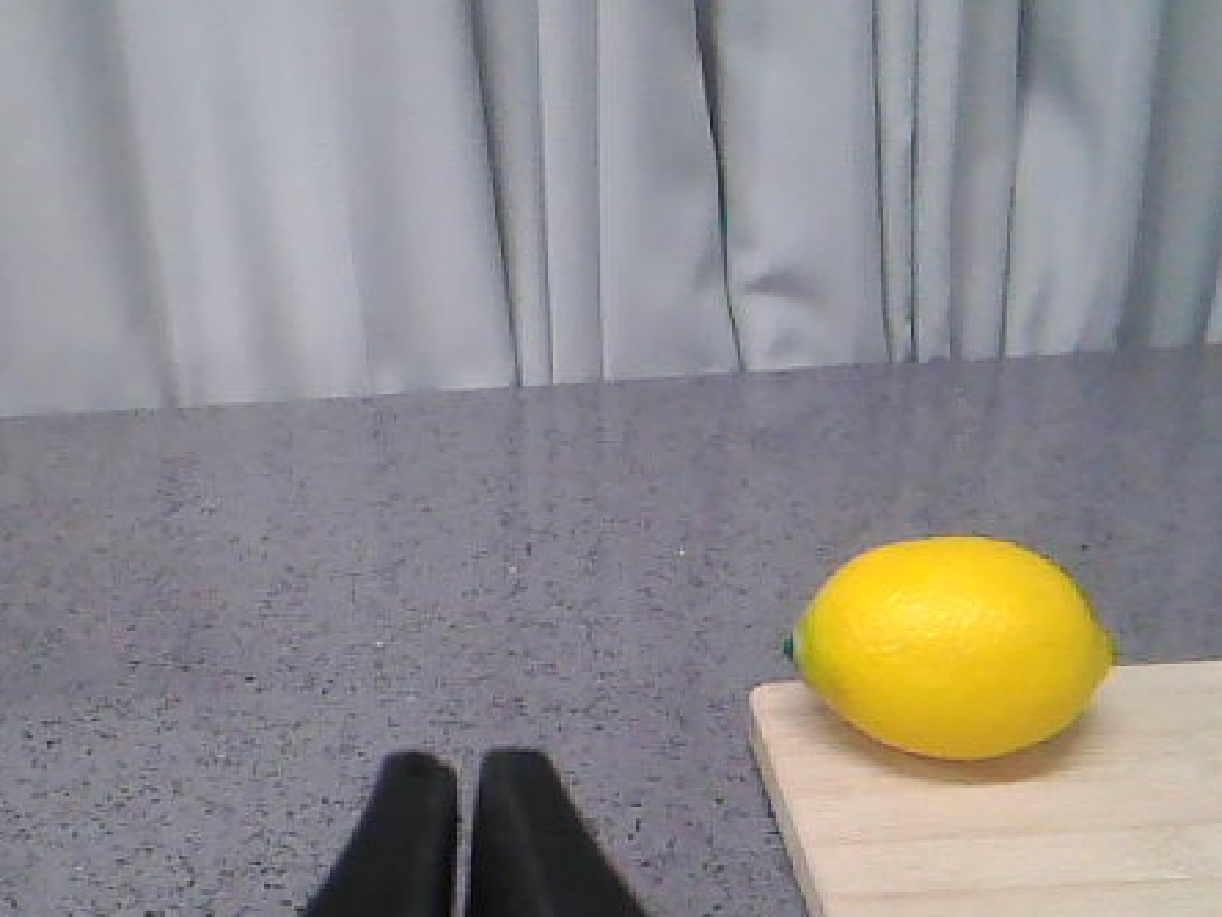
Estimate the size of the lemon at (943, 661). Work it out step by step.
True size ≈ 7.1 cm
Edges: (891, 748), (1015, 546)
Apparent size = √((1015 − 891)² + (748 − 546)²) = 237 px
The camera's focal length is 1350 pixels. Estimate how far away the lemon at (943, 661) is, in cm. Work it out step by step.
Distance = focal length × true size / apparent size = 1350 × 7.1 / 237 = 40.4 cm
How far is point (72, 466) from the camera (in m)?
0.69
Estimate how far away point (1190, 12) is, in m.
0.69
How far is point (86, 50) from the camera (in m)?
0.68
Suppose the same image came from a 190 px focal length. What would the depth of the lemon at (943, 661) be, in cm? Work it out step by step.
Distance = focal length × true size / apparent size = 190 × 7.1 / 237 = 5.7 cm
